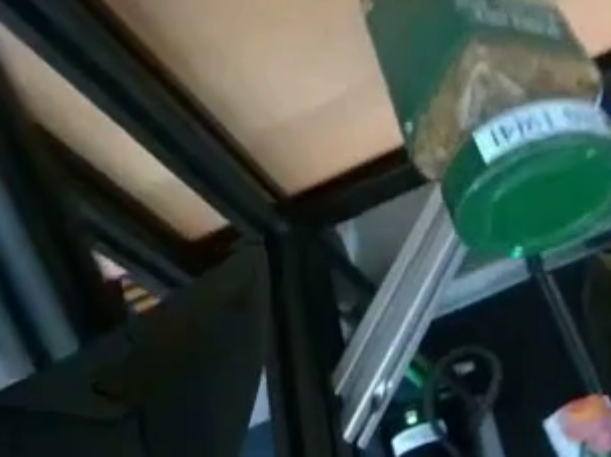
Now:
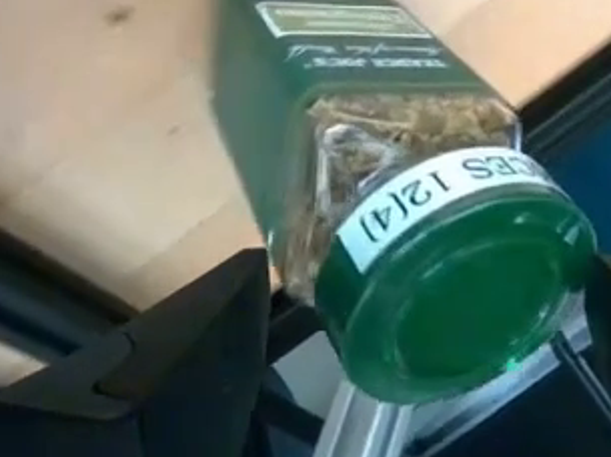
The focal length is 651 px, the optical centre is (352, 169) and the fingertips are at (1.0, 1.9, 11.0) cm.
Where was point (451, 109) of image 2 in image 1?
[560, 67]
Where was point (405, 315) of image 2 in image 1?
[499, 197]
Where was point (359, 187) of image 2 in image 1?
[490, 107]
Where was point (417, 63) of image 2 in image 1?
[541, 27]
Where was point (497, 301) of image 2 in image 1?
[558, 202]
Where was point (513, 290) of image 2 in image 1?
[570, 197]
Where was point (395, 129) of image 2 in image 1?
[521, 74]
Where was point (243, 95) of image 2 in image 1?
[404, 19]
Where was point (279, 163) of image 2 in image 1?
[431, 78]
